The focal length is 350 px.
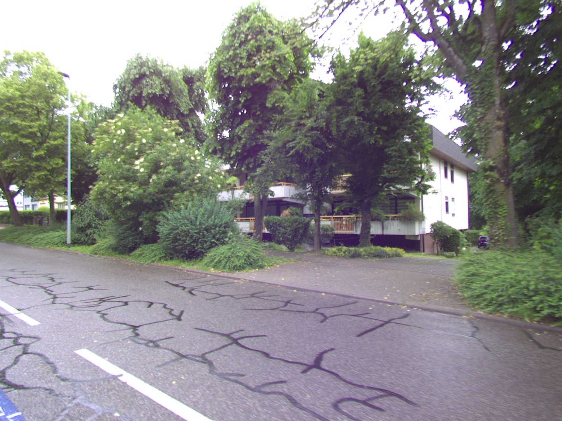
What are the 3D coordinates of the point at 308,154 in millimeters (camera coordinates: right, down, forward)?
(998, -2000, 13033)

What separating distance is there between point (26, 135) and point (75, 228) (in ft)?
18.4

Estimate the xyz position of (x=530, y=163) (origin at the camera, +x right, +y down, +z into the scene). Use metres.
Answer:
(6.67, -1.23, 9.76)

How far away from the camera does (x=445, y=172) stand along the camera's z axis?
1163 inches

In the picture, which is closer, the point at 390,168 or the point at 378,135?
the point at 378,135

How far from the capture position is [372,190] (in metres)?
15.5

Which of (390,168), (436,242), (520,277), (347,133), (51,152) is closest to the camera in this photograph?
(520,277)

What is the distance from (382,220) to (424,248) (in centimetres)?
354

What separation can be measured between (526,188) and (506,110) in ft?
120

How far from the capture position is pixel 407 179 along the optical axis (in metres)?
15.3

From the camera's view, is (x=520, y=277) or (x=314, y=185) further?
(x=314, y=185)

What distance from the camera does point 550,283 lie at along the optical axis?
5384mm

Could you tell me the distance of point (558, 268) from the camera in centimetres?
546

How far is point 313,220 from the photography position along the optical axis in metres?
14.8

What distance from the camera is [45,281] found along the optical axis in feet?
26.9

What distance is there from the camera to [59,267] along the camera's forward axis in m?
10.6

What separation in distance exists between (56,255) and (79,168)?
1074 centimetres

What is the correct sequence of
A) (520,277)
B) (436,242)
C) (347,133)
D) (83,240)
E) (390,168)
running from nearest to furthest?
(520,277), (347,133), (390,168), (83,240), (436,242)

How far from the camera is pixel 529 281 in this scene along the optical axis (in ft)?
18.4

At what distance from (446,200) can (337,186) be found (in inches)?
732

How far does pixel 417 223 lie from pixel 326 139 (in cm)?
1060

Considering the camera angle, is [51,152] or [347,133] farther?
[51,152]

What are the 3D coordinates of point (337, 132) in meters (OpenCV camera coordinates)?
(2.07, -2.78, 13.04)
